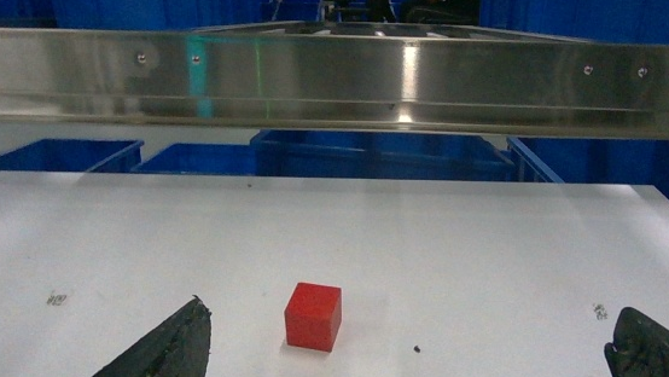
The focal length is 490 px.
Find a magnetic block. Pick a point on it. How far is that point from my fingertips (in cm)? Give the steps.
Where the fingertips would meet: at (409, 322), depth ≈ 10.1 cm
Magnetic block: at (314, 313), depth ≈ 35.0 cm
Forward = object depth − fingertip depth = 35.0 − 10.1 = 24.9 cm
Right of the fingertips ≈ -4.6 cm
Down from the fingertips ≈ 5.0 cm
Distance = √(forward² + right² + down²) = √(24.9² + (-4.6)² + 5.0²) = 25.8 cm
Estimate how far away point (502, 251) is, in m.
0.483
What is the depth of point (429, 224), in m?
0.523
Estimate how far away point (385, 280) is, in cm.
43.7
